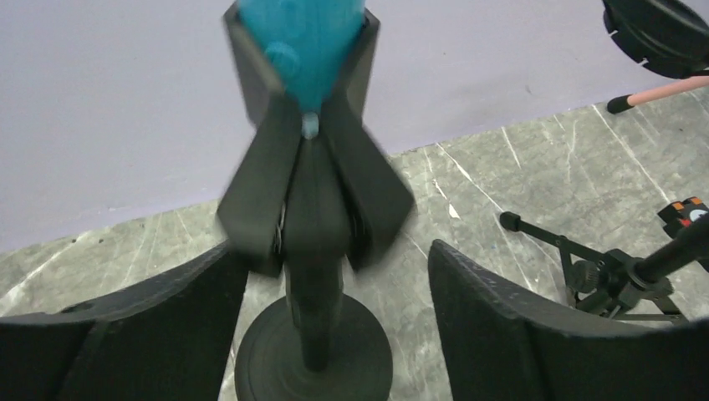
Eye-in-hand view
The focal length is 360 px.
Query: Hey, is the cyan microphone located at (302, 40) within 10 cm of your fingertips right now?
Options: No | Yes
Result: Yes
